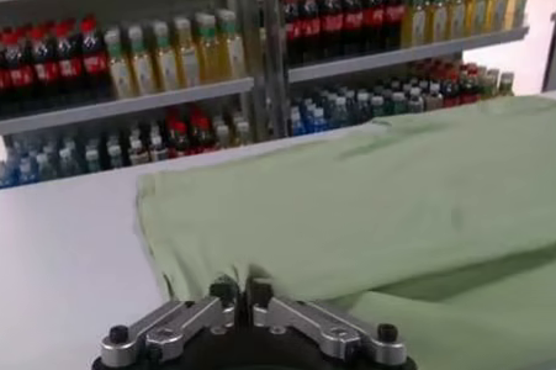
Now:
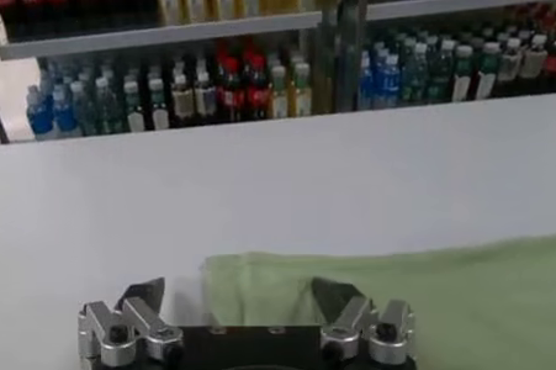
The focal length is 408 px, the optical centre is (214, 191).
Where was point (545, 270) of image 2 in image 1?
[364, 220]
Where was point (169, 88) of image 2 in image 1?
[127, 152]
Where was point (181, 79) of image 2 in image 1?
[137, 144]
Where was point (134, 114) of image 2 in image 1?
hidden
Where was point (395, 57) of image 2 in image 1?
[320, 110]
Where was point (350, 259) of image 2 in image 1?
[241, 230]
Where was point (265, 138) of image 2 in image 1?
[191, 167]
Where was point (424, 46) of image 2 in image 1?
[344, 99]
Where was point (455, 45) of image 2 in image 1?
[369, 96]
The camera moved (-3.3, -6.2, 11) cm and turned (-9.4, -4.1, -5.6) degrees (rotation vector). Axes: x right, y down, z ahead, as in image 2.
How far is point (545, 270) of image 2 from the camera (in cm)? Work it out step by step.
In image 1: (364, 220)
Lens distortion: small
Corrected for the turn = (364, 220) rotated by (9.4, 4.1, 5.6) degrees = (398, 169)
Parallax in x = 398 - 545 = -147 px
Pixels from centre = 398 - 214 = 184 px
Depth = (focal length × move right - pixels from centre × move ahead) / parallax = (408 × (-3.3) - 184 × 11) / (-147) = (-1346.4 - 2024) / (-147) = -3370.4 / (-147) = 22.9 cm
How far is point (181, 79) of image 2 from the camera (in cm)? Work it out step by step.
In image 1: (137, 144)
Lens distortion: small
Corrected for the turn = (137, 144) rotated by (9.4, 4.1, 5.6) degrees = (173, 69)
Parallax in y = 69 - 79 = -10 px
Pixels from centre = 69 - 191 = -122 px
Depth = (focal length × move down - pixels from centre × move ahead) / parallax = (408 × (-6.2) - (-122) × 11) / (-10) = (-2529.6 - (-1342)) / (-10) = -1187.6 / (-10) = 118.8 cm
